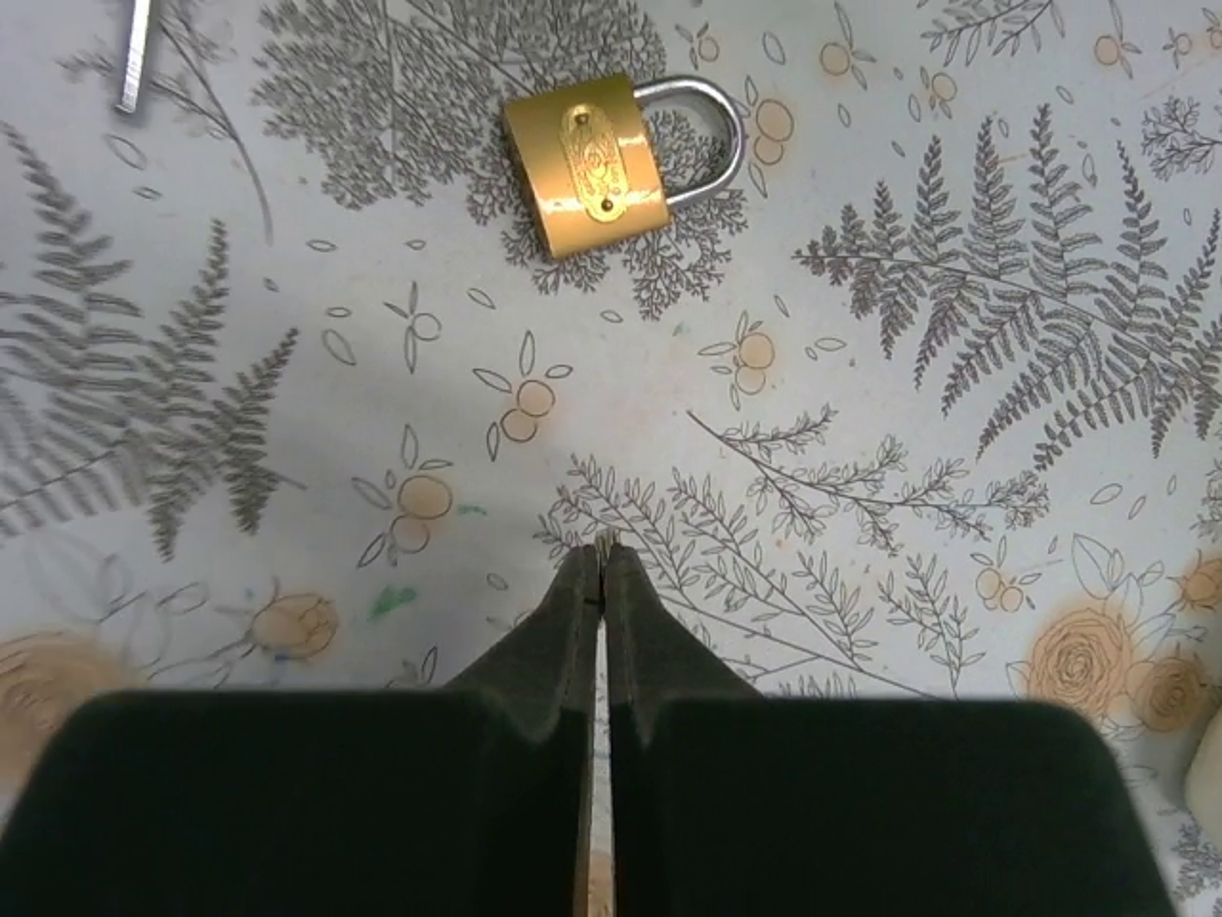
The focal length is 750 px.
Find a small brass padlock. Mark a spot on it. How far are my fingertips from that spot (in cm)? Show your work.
Where the fingertips would meet: pixel (604, 563), depth ≈ 14.9 cm
Small brass padlock: pixel (579, 138), depth ≈ 17.2 cm
Ahead = object depth - fingertip depth = 17.2 - 14.9 = 2.3 cm
Right of the fingertips ≈ -0.6 cm
Down from the fingertips ≈ -9.5 cm
Total distance = √(ahead² + right² + down²) = √(2.3² + (-0.6)² + (-9.5)²) = 9.8 cm
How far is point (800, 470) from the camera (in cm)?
20.9
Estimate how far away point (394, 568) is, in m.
0.186
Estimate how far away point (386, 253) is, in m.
0.177
